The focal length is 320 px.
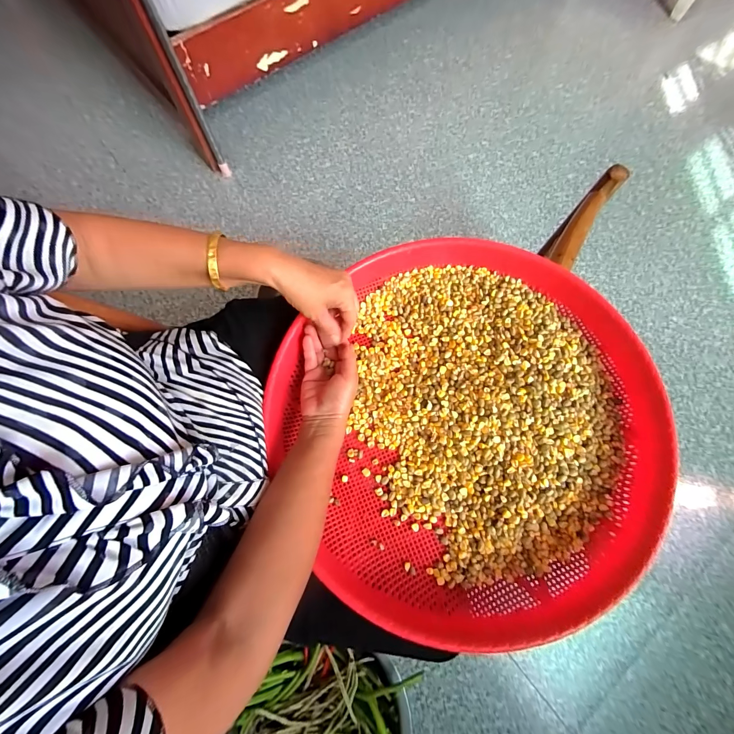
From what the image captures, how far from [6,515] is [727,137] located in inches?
67.07

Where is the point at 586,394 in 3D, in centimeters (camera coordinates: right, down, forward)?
(27.7, 3.5, 40.1)

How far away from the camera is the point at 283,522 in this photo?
298mm

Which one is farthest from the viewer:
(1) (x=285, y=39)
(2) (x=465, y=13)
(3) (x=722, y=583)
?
(2) (x=465, y=13)

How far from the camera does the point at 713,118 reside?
0.995 metres

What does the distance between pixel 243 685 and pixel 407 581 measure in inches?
8.10

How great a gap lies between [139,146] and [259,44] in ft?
1.602

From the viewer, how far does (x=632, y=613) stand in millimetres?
665

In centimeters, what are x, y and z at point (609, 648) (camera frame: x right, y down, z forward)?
(49.5, 57.6, 64.8)

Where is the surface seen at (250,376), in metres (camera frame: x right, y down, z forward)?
(-0.144, 0.012, 0.392)

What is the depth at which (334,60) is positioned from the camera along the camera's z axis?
1.085 meters

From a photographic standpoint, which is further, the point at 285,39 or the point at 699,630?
the point at 285,39

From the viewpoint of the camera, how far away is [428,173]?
0.970 meters

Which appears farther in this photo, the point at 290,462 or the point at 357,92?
the point at 357,92

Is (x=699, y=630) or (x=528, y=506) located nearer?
(x=528, y=506)

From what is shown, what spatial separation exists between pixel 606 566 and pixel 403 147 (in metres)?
1.127

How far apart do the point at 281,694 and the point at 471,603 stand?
0.509m

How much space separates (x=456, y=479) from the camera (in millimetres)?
401

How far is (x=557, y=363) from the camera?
0.404 m

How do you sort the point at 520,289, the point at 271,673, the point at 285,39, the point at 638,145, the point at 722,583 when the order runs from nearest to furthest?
the point at 520,289, the point at 271,673, the point at 722,583, the point at 285,39, the point at 638,145

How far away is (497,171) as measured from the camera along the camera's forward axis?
0.973m

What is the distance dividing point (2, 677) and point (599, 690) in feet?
3.035

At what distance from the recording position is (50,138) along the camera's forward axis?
40.24 inches
